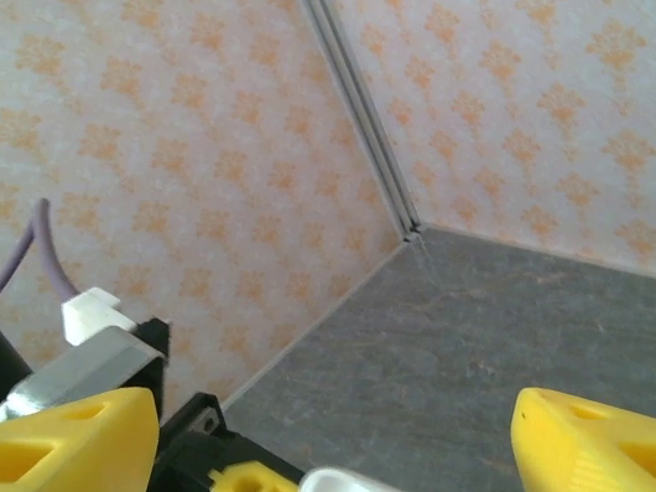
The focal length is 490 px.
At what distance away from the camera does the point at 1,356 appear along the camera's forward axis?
210 millimetres

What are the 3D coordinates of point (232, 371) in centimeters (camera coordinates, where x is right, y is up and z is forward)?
(-16.2, -21.1, 82.7)

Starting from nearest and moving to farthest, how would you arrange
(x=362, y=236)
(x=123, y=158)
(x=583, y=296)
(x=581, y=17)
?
(x=581, y=17) → (x=583, y=296) → (x=123, y=158) → (x=362, y=236)

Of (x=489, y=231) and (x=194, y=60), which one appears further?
(x=489, y=231)

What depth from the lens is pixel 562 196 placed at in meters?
0.659

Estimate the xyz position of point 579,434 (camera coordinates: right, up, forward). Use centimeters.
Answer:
(3.7, -2.8, 7.1)

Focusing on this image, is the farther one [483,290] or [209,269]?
[209,269]

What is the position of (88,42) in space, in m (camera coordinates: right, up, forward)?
(-0.309, 0.262, 0.613)

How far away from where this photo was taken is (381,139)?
0.877 metres

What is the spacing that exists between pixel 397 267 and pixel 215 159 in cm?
35.3

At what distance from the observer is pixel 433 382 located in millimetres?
607

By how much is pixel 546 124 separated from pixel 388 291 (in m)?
0.347

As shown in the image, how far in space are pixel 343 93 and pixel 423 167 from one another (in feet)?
0.633

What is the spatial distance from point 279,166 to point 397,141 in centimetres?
22.4

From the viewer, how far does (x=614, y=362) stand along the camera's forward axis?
52.3 cm

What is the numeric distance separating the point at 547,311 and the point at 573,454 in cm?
60.2

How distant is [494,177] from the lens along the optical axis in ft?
2.418

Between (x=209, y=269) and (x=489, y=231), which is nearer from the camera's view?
(x=209, y=269)

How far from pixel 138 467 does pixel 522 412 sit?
7.0cm

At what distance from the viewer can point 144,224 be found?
0.699 metres

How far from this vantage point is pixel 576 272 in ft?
2.146

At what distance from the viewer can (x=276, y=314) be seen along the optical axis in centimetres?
85.6

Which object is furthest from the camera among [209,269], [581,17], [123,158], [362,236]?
[362,236]
